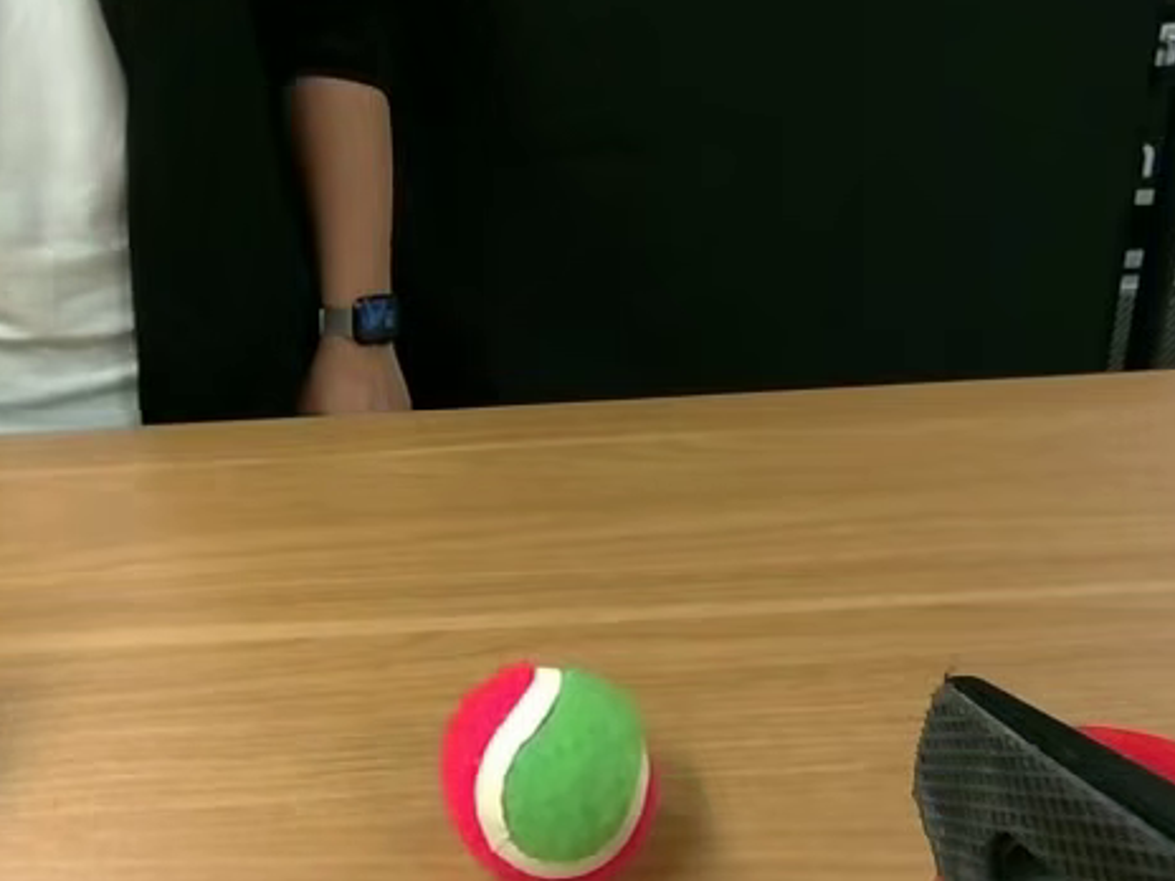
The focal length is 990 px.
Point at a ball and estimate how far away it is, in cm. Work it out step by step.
Location: (548, 778)
Edge pixels: (441, 779), (652, 779)
Apparent size = 652 - 441 = 211 px
True size: about 6.2 cm
Depth = focal length * true size / apparent size = 990 * 6.2 / 211 = 29.1 cm
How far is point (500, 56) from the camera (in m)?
0.763
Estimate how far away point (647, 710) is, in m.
0.371
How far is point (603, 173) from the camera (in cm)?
79.5
